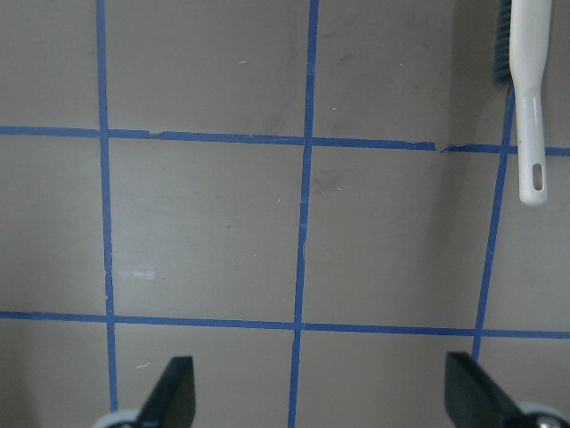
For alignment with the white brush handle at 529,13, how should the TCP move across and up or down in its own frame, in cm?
23 cm right / 23 cm up
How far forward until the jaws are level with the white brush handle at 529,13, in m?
about 0.28 m
